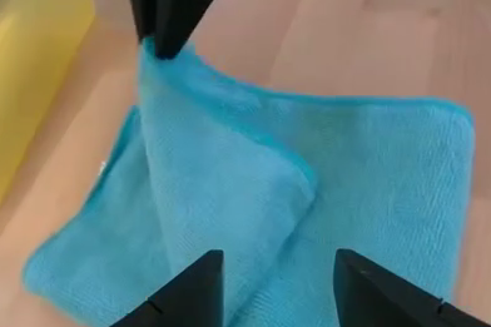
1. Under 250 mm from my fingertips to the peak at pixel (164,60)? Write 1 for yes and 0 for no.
1
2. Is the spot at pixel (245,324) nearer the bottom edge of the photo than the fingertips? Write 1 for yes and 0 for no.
1
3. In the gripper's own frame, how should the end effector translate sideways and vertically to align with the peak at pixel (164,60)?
left 47 mm, up 54 mm
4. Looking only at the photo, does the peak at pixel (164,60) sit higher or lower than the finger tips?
higher
